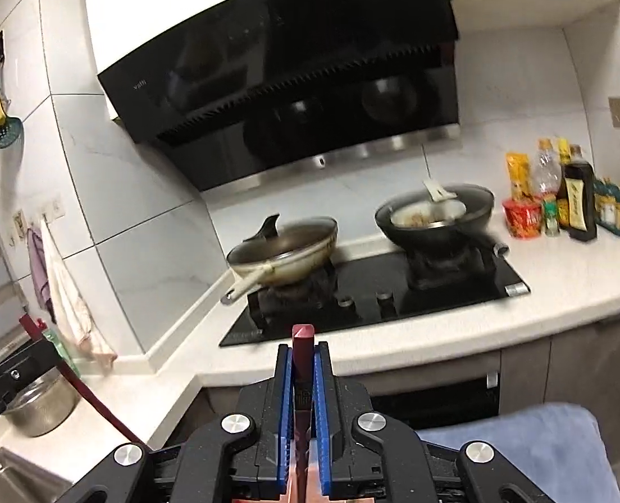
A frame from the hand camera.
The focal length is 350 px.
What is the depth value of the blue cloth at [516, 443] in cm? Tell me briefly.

I'd estimate 38.6 cm.

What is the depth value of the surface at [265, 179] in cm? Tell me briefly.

I'd estimate 111.7 cm.

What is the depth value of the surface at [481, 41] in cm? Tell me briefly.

I'd estimate 88.5 cm.

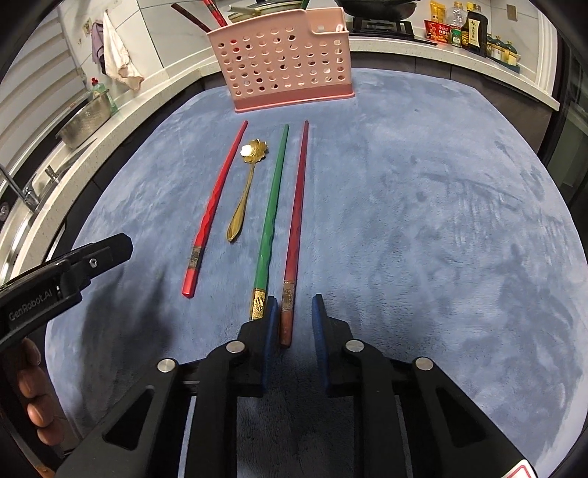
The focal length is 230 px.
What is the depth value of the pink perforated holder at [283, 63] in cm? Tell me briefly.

I'd estimate 22.9 cm.

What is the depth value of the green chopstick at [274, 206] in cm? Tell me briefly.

I'd estimate 17.5 cm.

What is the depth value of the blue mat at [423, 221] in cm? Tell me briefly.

I'd estimate 14.6 cm.

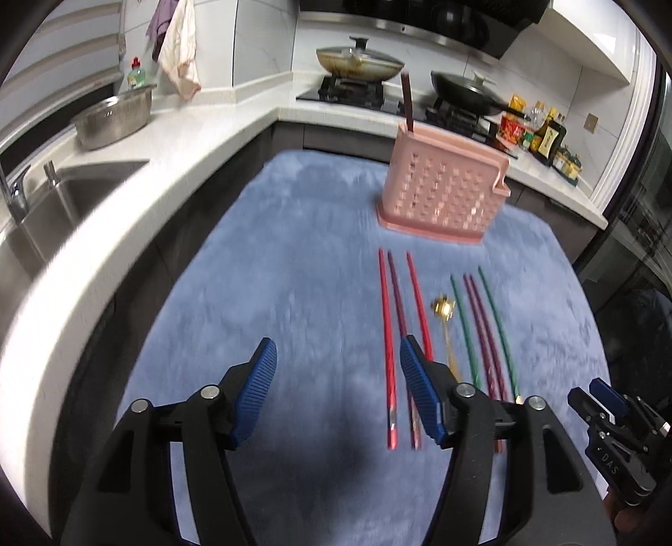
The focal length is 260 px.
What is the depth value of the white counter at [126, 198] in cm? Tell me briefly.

I'd estimate 25.6 cm.

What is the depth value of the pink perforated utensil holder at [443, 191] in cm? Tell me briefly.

I'd estimate 31.2 cm.

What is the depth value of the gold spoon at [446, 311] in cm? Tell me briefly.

I'd estimate 27.3 cm.

